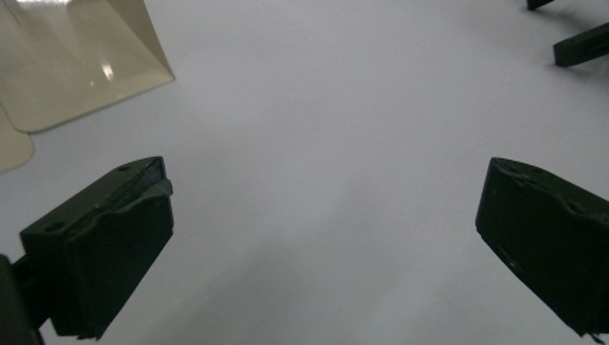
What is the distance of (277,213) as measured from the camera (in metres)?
0.154

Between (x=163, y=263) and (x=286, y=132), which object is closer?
(x=163, y=263)

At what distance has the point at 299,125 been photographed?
0.188 meters

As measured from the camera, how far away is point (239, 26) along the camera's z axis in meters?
0.239

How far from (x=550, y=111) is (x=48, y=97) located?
33.2 centimetres

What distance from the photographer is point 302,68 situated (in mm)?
219

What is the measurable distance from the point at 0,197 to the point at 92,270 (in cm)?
12.9

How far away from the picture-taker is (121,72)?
7.68 inches

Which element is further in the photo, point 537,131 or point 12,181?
point 537,131

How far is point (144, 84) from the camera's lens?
7.52 inches

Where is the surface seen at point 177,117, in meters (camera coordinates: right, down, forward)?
(-0.074, -0.032, 0.181)

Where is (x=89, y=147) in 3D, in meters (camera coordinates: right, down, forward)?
(-0.113, -0.013, 0.163)

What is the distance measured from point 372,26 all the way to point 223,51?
0.422 feet

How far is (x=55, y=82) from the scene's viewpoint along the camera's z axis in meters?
0.184

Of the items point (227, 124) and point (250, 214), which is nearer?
point (250, 214)

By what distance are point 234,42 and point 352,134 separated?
0.374 ft

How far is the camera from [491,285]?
146 mm

